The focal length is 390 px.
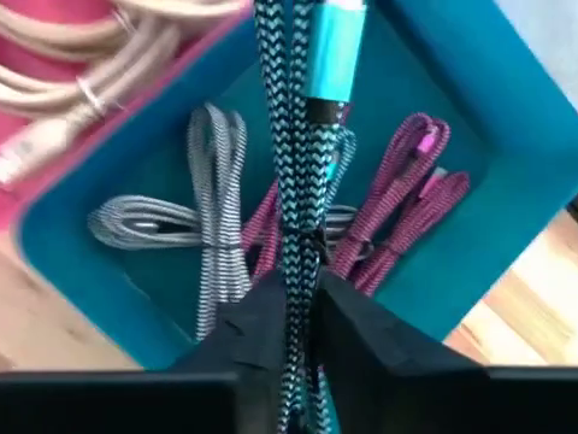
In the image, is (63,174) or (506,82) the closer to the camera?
(63,174)

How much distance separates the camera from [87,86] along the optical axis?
0.614 feet

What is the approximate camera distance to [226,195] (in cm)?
21.3

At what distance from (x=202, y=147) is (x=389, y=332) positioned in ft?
0.585

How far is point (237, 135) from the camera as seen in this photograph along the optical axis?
0.727ft

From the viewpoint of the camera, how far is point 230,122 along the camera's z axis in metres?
0.225

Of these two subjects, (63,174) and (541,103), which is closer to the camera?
(63,174)

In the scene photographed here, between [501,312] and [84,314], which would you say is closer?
[84,314]

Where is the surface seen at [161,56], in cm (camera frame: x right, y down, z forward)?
(-6.5, -8.2, 19.6)

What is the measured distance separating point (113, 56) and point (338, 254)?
0.538ft

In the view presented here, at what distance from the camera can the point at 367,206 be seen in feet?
0.772

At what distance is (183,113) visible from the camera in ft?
0.723

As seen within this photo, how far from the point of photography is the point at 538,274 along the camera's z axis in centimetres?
29.8

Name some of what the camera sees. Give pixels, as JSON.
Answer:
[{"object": "teal-and-black braided USB cable", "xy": [289, 181]}, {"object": "grey braided cable", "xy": [213, 181]}]

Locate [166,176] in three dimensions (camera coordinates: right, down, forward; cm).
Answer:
(-7.4, -2.4, 23.3)

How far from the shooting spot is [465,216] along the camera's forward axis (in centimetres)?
26.9

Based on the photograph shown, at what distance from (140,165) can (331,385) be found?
18.5 cm

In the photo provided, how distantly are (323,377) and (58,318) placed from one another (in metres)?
0.195
